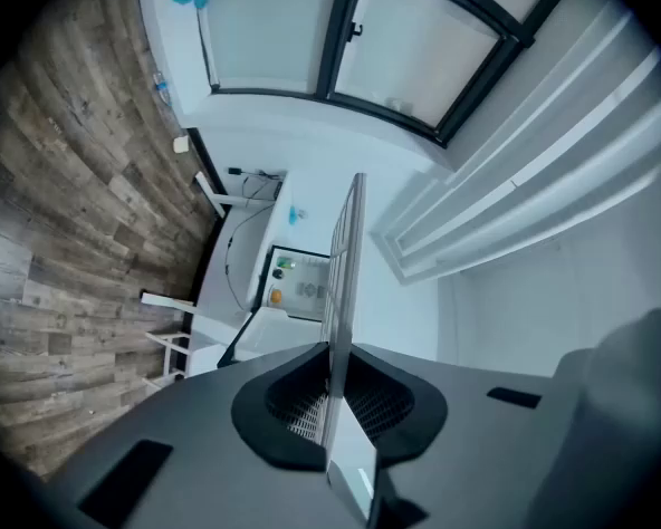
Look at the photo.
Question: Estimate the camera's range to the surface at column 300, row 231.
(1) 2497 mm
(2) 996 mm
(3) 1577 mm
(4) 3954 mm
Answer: (3)

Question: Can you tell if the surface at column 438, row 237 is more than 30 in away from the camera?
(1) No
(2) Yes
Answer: (2)

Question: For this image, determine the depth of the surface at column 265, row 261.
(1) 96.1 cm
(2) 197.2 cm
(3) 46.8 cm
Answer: (1)

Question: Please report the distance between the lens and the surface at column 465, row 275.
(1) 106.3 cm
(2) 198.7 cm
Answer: (2)

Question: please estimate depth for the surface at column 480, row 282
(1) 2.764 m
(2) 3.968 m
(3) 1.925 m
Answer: (3)

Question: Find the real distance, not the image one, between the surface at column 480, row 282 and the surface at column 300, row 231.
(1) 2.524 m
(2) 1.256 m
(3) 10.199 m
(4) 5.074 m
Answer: (1)

